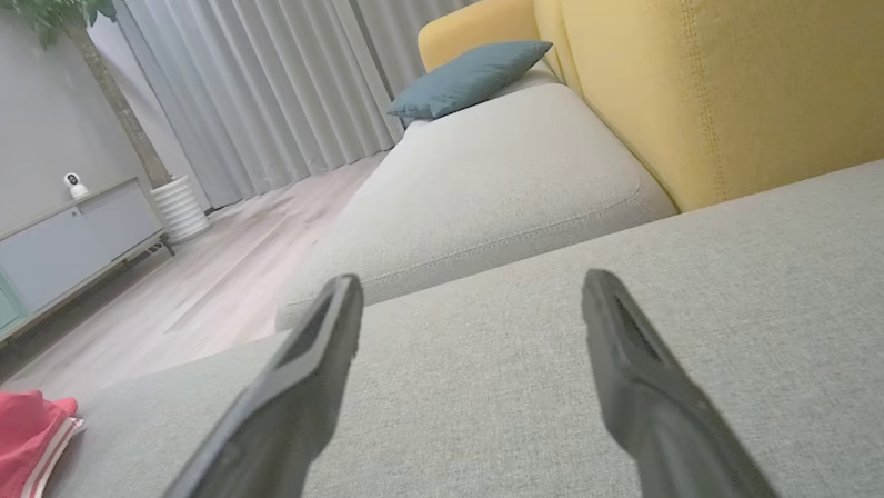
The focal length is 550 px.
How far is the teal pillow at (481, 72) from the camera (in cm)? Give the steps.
Real size ~ 53.4 cm
Edges: (399, 117), (539, 41)
Size in the image = sqrt((539 - 399)**2 + (117 - 41)**2) = 159 px
Distance = focal length * real size / size in the image = 550 * 53.4 / 159 = 184.7 cm
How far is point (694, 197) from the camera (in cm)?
64.1
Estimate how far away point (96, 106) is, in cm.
335.0
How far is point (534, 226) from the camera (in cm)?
67.3
